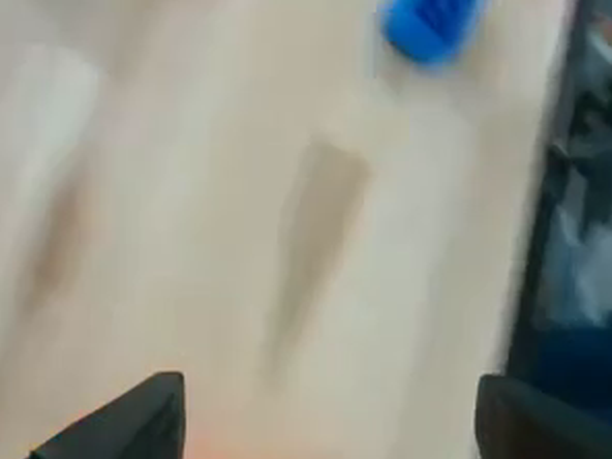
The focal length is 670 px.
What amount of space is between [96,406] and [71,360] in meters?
0.019

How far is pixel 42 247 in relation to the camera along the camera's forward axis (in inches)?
9.27

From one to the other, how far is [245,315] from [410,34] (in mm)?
151

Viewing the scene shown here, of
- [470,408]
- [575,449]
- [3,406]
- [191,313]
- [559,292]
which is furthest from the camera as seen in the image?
[559,292]

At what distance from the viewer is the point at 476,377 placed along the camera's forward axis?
0.328 metres

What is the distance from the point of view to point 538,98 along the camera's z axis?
14.95 inches

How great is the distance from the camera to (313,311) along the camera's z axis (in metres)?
0.287

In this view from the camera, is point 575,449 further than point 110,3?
No

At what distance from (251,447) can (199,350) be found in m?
0.045

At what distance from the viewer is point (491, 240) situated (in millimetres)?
346

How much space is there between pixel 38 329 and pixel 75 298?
0.017 meters

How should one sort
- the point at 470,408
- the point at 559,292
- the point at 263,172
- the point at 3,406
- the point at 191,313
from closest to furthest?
the point at 3,406 → the point at 191,313 → the point at 263,172 → the point at 470,408 → the point at 559,292

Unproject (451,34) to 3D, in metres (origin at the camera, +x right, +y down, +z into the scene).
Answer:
(0.067, -0.090, 0.322)

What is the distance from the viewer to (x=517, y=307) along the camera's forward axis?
0.349 metres

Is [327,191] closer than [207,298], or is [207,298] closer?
[207,298]

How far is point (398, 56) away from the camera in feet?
1.092

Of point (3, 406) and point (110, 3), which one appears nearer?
point (3, 406)

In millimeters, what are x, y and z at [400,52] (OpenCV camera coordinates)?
(45, -85, 334)

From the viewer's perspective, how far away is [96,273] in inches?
9.59

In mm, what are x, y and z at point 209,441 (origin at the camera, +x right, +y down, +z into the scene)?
(-38, 83, 255)

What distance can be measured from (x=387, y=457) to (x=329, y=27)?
0.197 metres

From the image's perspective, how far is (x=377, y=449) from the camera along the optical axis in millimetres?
292
